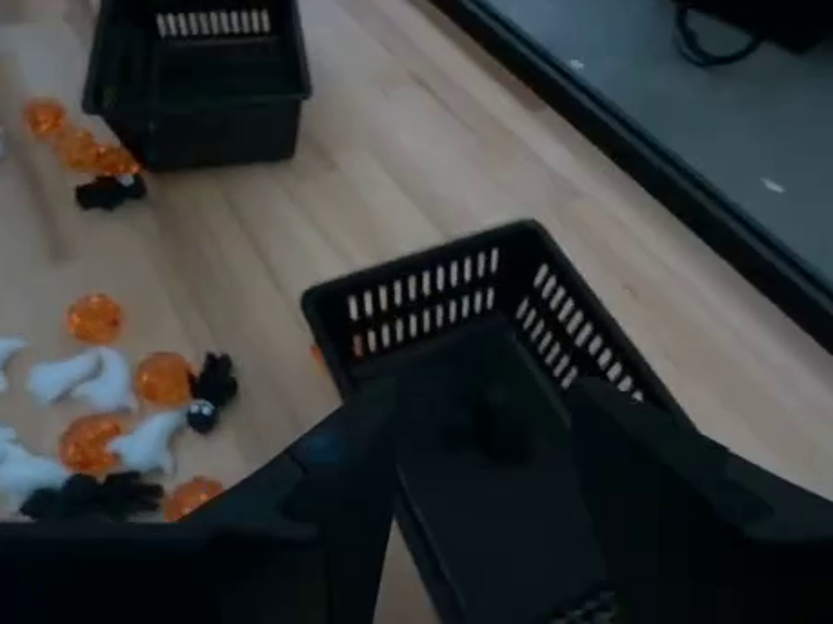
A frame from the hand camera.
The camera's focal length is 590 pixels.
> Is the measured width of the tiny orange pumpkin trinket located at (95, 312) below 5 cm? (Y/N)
Y
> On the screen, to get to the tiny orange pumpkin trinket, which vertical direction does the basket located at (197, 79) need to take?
Down
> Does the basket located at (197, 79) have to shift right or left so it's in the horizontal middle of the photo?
Right
